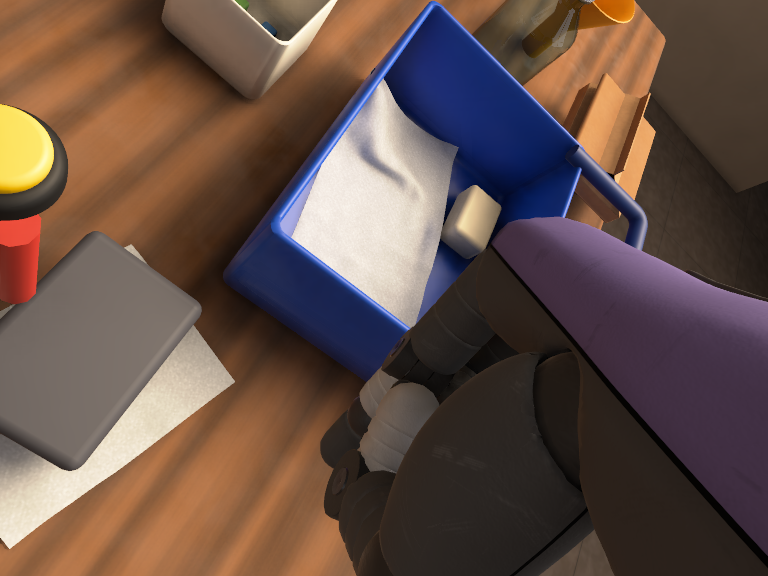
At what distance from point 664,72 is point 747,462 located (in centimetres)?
283.3

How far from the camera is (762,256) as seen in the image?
2676 mm

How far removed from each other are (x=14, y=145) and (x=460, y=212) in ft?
1.506

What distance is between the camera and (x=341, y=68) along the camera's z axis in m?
0.595

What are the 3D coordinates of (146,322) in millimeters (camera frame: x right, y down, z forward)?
(-156, 23, 356)

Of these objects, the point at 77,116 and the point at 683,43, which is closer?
the point at 77,116

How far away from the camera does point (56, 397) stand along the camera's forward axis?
0.320 m

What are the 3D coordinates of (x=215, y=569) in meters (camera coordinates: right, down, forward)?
(-0.126, 0.211, 0.407)

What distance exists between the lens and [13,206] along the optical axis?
16.3cm

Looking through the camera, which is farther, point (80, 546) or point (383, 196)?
point (383, 196)

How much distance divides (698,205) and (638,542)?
2.834 metres

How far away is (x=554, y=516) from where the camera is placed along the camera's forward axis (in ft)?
0.256

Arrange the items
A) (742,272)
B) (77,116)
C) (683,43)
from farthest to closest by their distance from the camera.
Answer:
(742,272), (683,43), (77,116)

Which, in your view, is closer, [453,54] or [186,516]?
[186,516]

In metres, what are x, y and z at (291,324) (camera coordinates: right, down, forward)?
(-0.080, 0.032, 0.472)

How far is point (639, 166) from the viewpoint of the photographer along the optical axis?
70.2 centimetres

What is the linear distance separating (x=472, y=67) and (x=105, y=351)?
418mm

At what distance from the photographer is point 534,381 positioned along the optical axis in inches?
3.32

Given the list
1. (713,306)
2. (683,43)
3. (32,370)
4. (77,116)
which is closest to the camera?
(713,306)

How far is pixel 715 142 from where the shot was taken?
255.8cm

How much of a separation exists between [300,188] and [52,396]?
199 mm

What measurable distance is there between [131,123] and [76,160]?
57 millimetres

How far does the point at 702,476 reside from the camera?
2.17 inches
